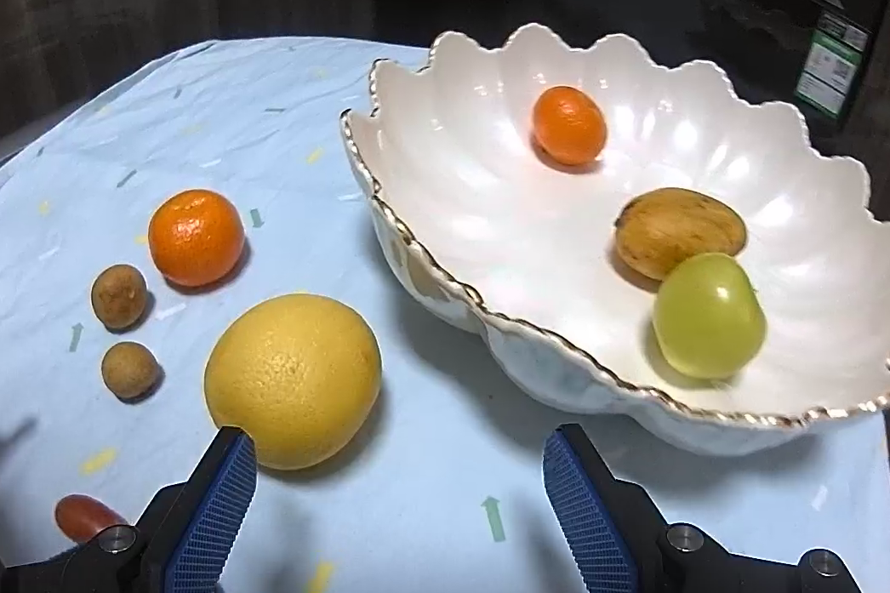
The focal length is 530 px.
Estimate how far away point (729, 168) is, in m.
0.268
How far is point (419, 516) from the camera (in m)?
0.160
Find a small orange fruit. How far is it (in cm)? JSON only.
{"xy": [195, 236], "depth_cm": 21.1}
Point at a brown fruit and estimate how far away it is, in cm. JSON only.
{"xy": [668, 225], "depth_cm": 20.1}
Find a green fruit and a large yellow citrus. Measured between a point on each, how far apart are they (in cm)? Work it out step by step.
Green fruit: pixel (705, 320), depth ≈ 16.3 cm
Large yellow citrus: pixel (294, 374), depth ≈ 14.4 cm
Difference in the image plane ≈ 13.9 cm
Depth difference = 16.3 - 14.4 = 1.9 cm
Straight-line distance = √(difference in the image plane² + depth difference²) = √(13.9² + 1.9²) = 14.0 cm
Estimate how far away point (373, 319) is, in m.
0.219
